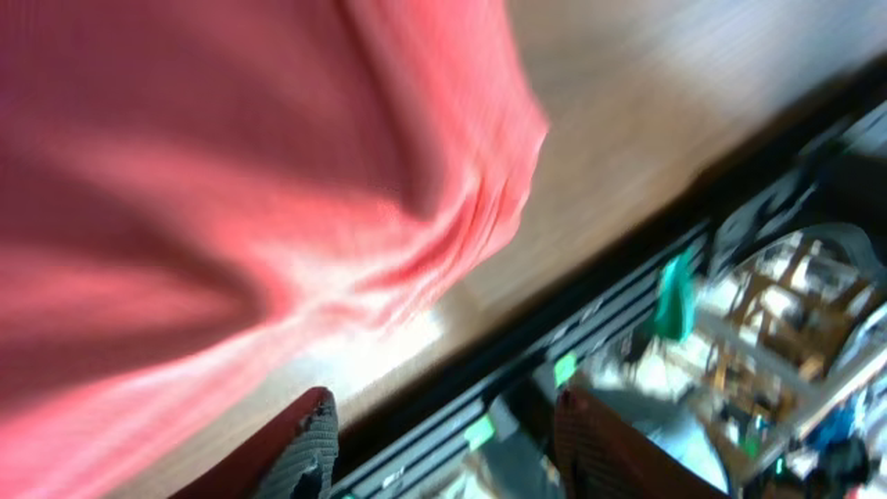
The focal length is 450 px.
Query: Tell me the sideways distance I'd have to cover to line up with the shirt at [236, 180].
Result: 0.063 m to the left
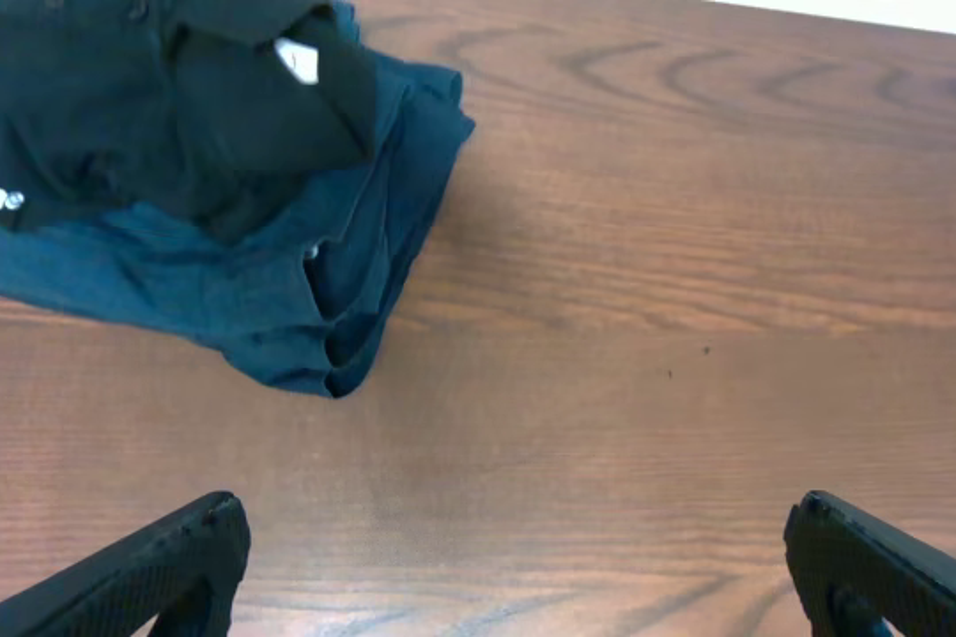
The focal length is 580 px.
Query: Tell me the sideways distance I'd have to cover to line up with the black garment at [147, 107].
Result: 0.196 m to the left
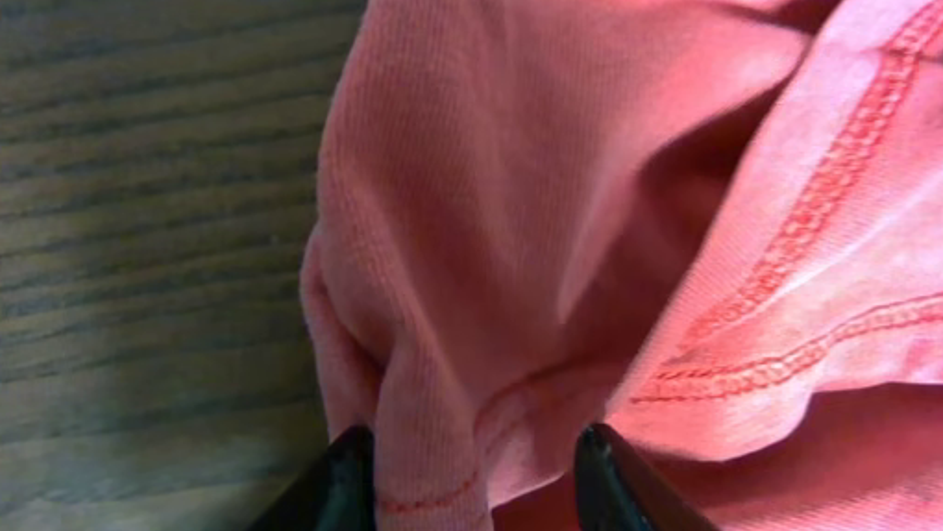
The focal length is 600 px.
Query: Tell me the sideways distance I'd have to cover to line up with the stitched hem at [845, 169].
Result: 0.058 m to the right
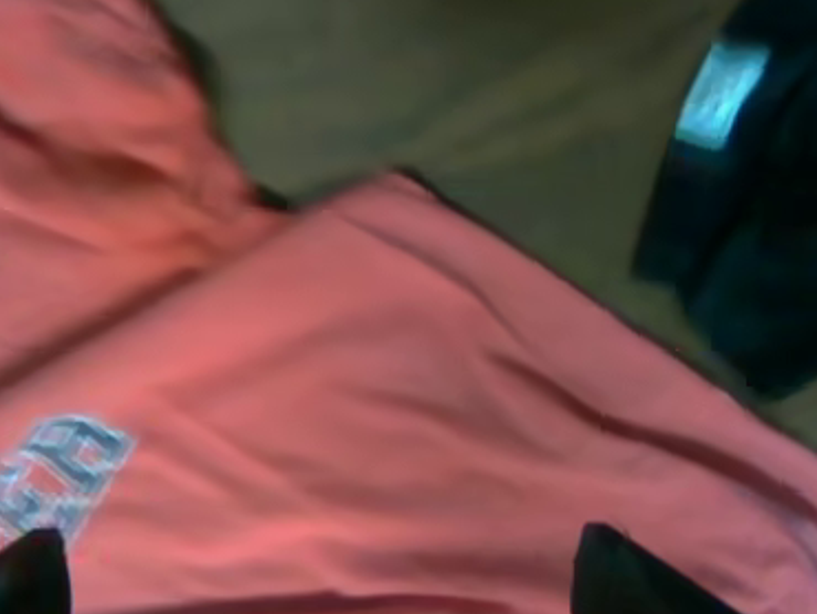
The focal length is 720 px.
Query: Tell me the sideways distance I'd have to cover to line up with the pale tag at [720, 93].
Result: 0.172 m to the right
